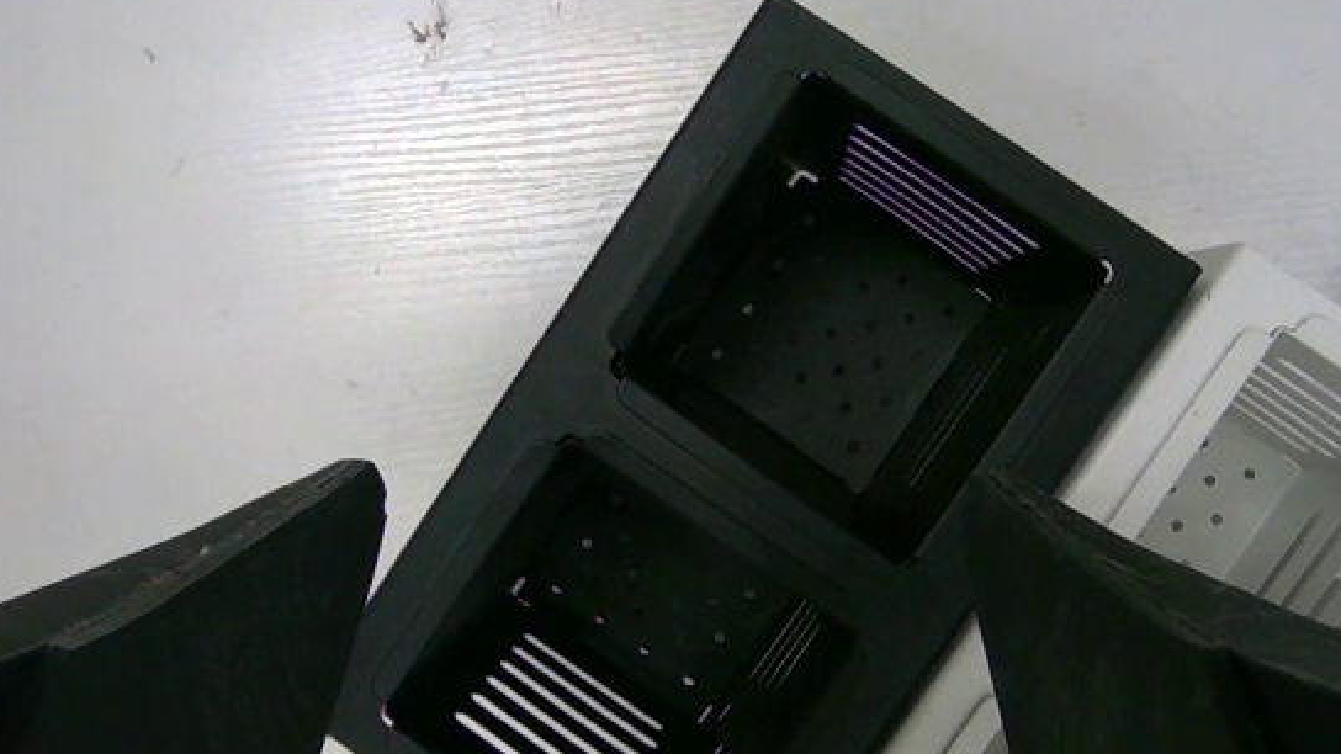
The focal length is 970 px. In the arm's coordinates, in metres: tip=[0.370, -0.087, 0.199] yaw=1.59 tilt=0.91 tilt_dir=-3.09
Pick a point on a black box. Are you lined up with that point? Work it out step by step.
Black box: at (676, 595)
Going straight down, the gripper lands at: (684, 462)
Gap right in the picture ≈ -0.008 m
Gap up in the picture ≈ -0.049 m
Picture right, in the arm's axes = (cos(yaw), sin(yaw)) = (cos(1.59), sin(1.59)) = (-0.019, 1.000)
Picture up, in the arm's axes = (-sin(yaw), cos(yaw)) = (-1.000, -0.019)
Move = gap right × picture right + gap up × picture up = -0.008 × (-0.019, 1.000) + (-0.049) × (-1.000, -0.019) = (0.049, -0.007) m
Goal = tip + move = (0.370, -0.087) + (0.049, -0.007) = (0.419, -0.094) m
Distance to move = √(0.049² + (-0.007)²) = 0.049 m
Lined up (within 0.02 m)? 0.049 ≥ 0.02, so no
